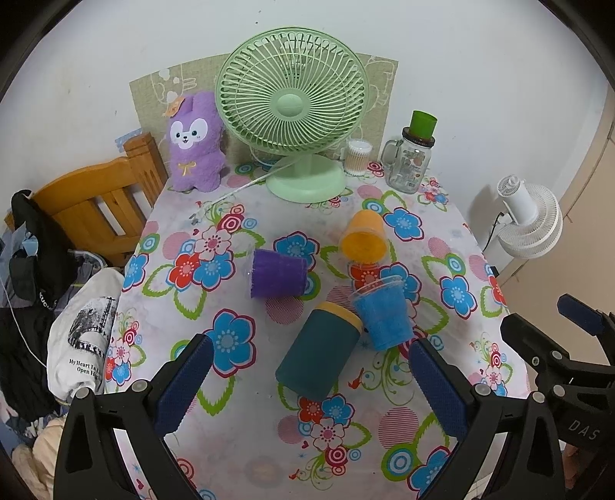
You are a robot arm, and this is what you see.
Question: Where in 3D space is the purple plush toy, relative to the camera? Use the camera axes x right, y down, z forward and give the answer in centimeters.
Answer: [-22.9, -25.4, 39.1]

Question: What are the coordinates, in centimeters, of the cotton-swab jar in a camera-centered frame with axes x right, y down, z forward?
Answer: [11.0, -24.8, 48.2]

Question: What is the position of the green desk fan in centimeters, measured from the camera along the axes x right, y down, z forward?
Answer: [-2.0, -20.6, 27.2]

